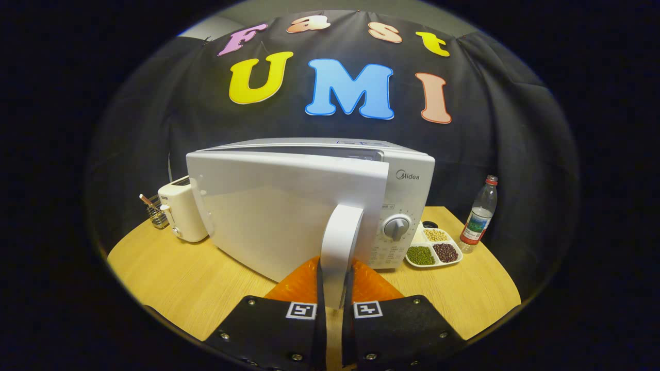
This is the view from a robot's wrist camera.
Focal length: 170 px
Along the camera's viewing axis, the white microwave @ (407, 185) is 7.5 in out.
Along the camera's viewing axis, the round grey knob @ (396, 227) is 8.3 in out.
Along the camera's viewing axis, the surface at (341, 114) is 21.8 in out.
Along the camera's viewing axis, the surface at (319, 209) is 5.0 in out.
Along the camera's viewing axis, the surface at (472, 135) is 19.7 in out.
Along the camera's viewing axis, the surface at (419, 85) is 19.1 in out.
